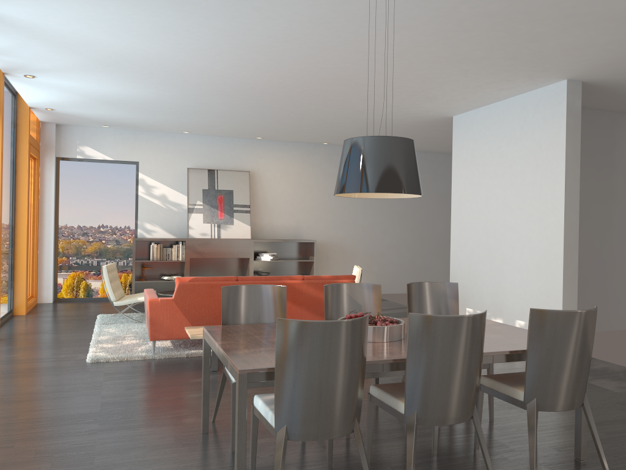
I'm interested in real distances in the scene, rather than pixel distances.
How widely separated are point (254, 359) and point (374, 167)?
4.28ft

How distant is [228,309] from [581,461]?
7.99 feet

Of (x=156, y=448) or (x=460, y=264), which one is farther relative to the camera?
(x=460, y=264)

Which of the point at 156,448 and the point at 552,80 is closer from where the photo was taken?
the point at 156,448

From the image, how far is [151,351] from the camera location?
19.1ft

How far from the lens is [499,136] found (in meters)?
7.29

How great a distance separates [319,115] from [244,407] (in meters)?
6.45

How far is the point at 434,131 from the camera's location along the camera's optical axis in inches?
379

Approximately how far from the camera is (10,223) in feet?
26.2

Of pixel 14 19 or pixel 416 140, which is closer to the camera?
pixel 14 19

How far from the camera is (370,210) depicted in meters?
11.7

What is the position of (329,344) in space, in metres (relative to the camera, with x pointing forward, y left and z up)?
(2.49, -0.07, -0.52)

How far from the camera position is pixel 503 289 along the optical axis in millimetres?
7156

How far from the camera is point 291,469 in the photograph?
123 inches

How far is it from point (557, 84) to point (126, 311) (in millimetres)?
7015

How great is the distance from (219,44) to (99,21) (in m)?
1.09

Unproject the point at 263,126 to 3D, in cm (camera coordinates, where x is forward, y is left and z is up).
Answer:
(941, 85, 180)

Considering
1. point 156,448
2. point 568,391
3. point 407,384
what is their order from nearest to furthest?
1. point 407,384
2. point 568,391
3. point 156,448

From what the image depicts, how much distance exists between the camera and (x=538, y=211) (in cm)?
658

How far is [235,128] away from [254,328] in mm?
6626

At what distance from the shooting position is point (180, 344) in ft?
20.4

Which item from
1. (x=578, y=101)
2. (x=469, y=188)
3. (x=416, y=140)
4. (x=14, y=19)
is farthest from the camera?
(x=416, y=140)

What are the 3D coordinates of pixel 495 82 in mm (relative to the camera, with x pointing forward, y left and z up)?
(6396, -2153, 1737)
